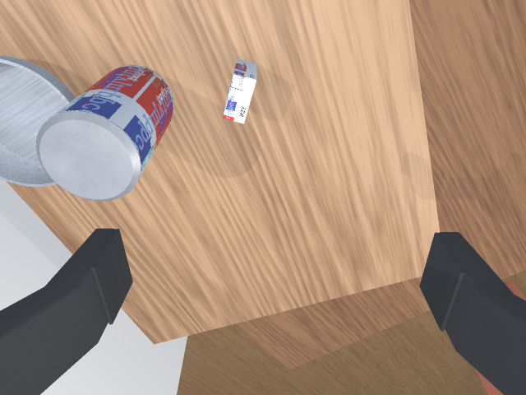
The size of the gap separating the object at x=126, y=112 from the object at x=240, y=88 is 4.9 centimeters.
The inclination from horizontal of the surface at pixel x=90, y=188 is 0 deg.
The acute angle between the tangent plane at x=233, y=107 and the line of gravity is 90 deg.
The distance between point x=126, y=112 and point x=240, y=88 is 8.7 centimeters.
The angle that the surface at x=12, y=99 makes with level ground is 0 deg.
